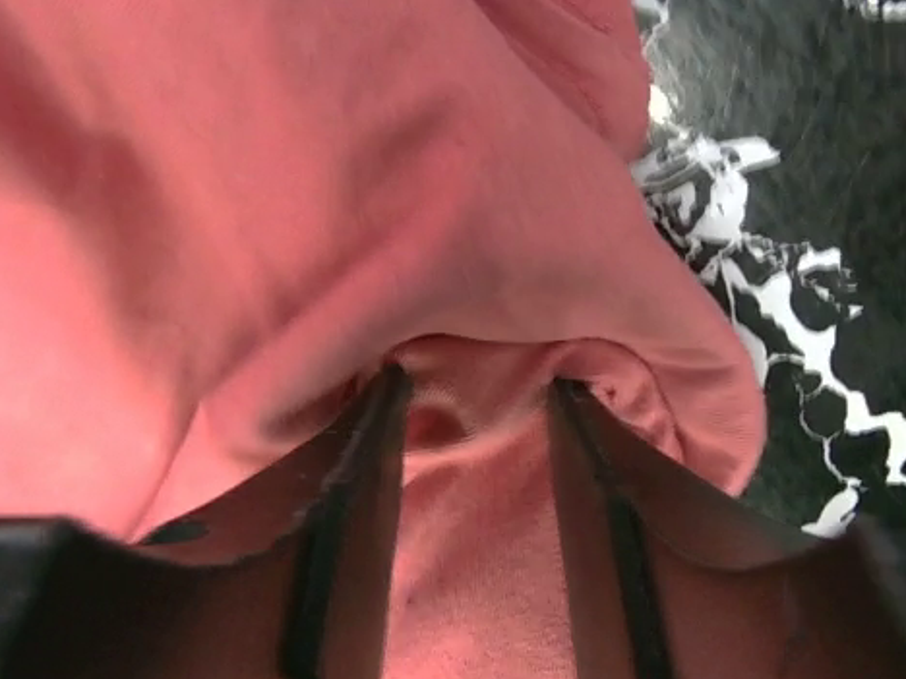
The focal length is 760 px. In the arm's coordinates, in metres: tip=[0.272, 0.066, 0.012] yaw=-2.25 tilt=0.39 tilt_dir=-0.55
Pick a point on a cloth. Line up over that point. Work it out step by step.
Cloth: pixel (246, 113)
Where the gripper would land: (475, 393)
Offset right in the image ≈ -0.036 m
Offset up in the image ≈ 0.056 m
Image right, in the arm's axes = (cos(yaw), sin(yaw)) = (cos(-2.25), sin(-2.25)) = (-0.628, -0.778)
Image up, in the arm's axes = (-sin(yaw), cos(yaw)) = (0.778, -0.628)
Move = offset right · image right + offset up · image up = -0.036 · (-0.628, -0.778) + 0.056 · (0.778, -0.628) = (0.066, -0.007) m
Target = tip + move = (0.272, 0.066) + (0.066, -0.007) = (0.338, 0.059) m
Distance to move = √(0.066² + (-0.007)²) = 0.066 m
Lined up to begin with (within 0.02 m)? 0.066 ≥ 0.02, so no
